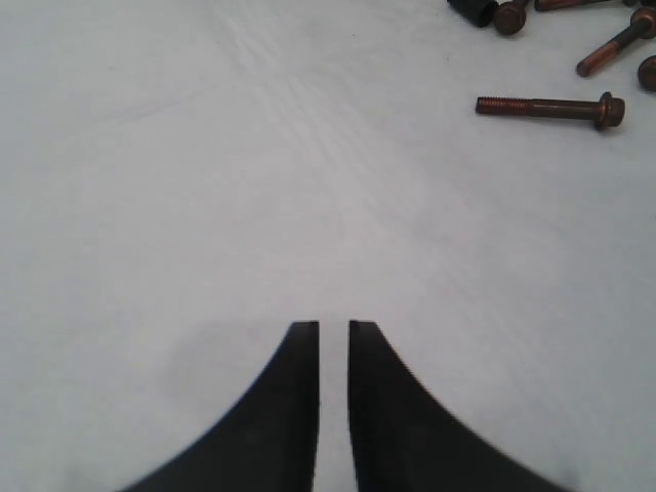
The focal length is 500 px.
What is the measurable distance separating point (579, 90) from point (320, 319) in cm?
20.4

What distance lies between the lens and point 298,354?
97 mm

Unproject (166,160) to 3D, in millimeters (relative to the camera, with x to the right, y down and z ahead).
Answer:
(-83, -33, 260)

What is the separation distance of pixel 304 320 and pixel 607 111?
0.626 ft

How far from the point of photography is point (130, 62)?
0.309 m

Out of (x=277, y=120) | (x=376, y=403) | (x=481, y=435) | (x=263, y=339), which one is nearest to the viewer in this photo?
(x=376, y=403)

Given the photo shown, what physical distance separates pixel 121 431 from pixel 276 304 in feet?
0.235

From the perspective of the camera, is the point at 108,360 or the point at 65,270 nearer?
the point at 108,360

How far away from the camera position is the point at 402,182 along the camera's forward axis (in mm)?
250

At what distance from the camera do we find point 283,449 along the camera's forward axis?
68mm

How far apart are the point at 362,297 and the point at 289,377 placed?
0.126 metres

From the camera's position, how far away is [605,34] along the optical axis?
32.2 centimetres

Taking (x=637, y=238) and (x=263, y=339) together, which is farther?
(x=637, y=238)

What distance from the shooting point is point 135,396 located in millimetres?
189

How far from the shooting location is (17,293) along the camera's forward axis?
21.5cm

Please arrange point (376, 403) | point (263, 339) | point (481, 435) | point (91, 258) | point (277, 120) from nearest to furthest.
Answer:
point (376, 403), point (481, 435), point (263, 339), point (91, 258), point (277, 120)

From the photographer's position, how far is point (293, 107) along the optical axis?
284 millimetres

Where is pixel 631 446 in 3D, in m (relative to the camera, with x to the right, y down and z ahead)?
(0.105, 0.077, 0.177)

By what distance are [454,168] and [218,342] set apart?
0.464 feet

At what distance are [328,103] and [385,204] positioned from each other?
0.078 meters

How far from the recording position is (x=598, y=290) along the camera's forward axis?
214 mm

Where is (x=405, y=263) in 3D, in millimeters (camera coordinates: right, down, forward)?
(34, 17, 222)

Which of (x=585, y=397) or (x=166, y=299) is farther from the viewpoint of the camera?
(x=166, y=299)
